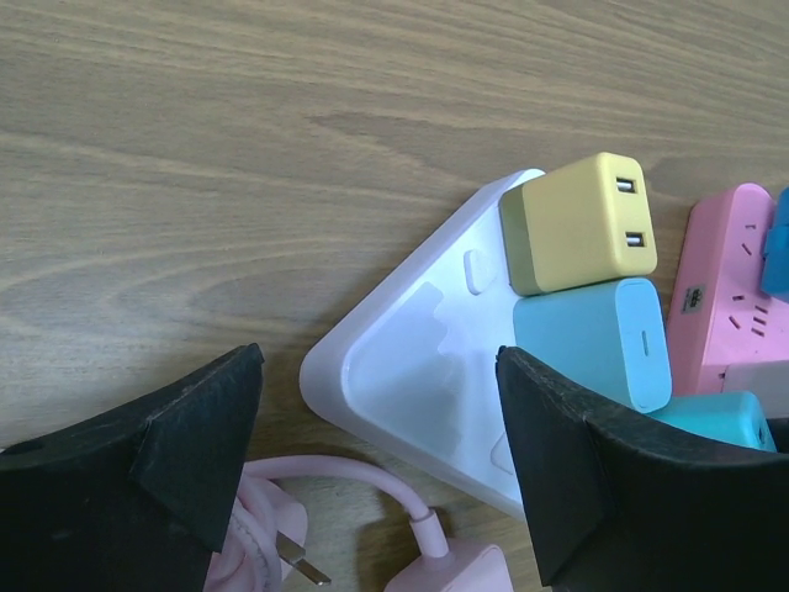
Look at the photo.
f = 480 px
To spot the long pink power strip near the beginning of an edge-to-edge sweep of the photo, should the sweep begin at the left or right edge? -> right
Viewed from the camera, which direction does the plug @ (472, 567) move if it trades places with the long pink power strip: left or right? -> right
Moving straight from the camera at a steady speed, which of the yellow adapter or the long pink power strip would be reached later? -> the long pink power strip
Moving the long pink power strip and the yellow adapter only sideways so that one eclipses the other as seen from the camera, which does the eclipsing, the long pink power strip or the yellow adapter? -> the yellow adapter
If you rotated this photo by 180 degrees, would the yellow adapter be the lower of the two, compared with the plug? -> yes
